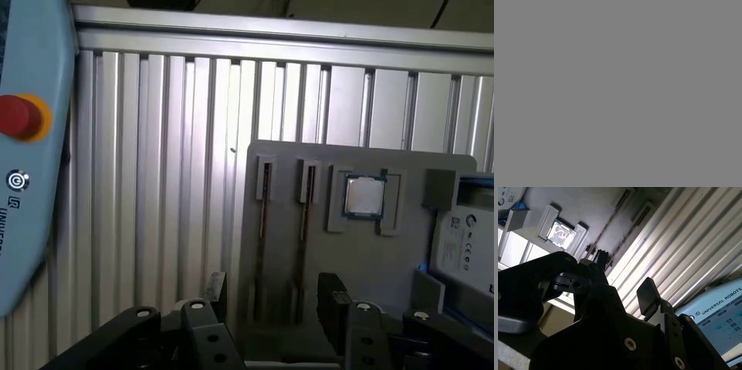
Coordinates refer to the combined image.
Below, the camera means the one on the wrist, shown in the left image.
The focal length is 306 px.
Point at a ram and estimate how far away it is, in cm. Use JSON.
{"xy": [265, 232], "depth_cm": 26.9}
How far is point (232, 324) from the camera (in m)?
0.281
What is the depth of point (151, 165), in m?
0.270
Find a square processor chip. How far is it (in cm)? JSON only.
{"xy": [364, 195], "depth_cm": 25.9}
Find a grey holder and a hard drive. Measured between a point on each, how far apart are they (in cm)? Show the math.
Grey holder: pixel (362, 270), depth ≈ 27.6 cm
Hard drive: pixel (463, 243), depth ≈ 23.5 cm
Offset in the image plane ≈ 7.1 cm
Depth offset = 27.6 - 23.5 = 4.1 cm
Straight-line distance = sqrt(offset in the image plane^2 + depth offset^2) = sqrt(7.1^2 + 4.1^2) = 8.2 cm
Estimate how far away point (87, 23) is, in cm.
25.6
